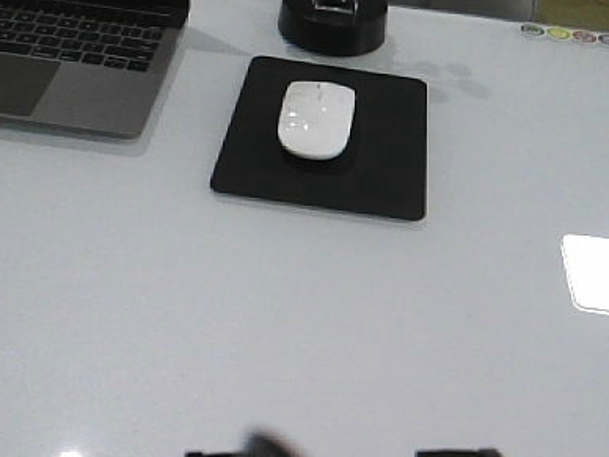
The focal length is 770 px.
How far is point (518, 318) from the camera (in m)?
0.517
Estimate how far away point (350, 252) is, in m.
0.545
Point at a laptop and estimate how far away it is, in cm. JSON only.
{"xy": [52, 35], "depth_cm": 68.3}
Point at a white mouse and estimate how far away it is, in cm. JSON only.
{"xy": [317, 107], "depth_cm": 62.6}
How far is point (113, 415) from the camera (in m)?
0.429
